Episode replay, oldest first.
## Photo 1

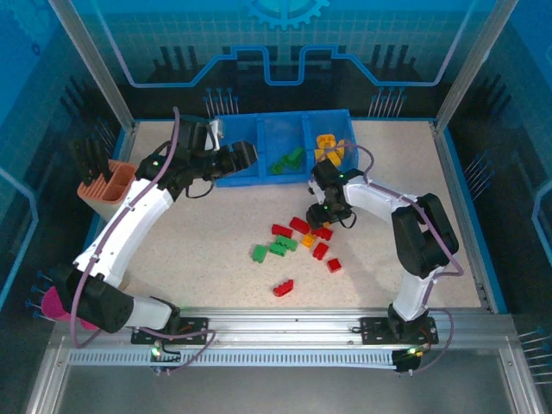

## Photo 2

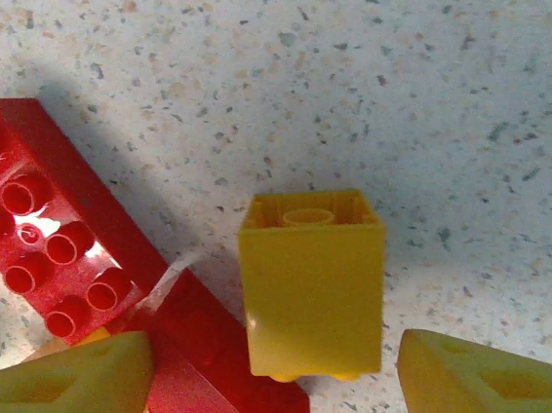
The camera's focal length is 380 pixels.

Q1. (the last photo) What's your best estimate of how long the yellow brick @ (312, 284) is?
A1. 1.9 inches end to end.

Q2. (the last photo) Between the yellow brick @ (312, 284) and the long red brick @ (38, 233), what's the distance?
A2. About 2.9 inches.

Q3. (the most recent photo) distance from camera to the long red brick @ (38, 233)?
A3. Somewhere near 4.0 inches.

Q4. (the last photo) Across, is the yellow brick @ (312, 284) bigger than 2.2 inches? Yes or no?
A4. No.

